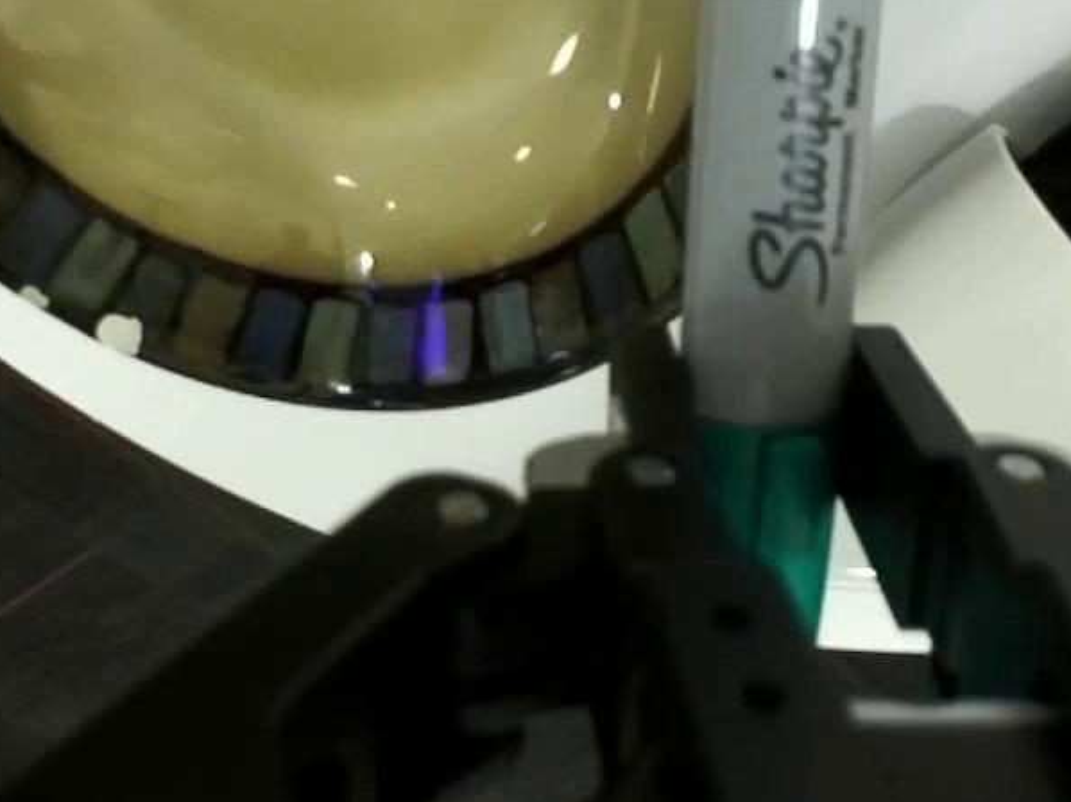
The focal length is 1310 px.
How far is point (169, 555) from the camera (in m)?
1.897
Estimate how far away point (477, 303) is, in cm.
29.8
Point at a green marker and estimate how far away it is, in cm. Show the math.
Location: (788, 31)
Opposite edges: (693, 123), (868, 135)
Apparent size = sqrt((868 - 693)^2 + (135 - 123)^2) = 175 px
Actual size: about 2.0 cm
Depth = focal length * actual size / apparent size = 1310 * 2.0 / 175 = 15.0 cm
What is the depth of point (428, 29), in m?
0.285
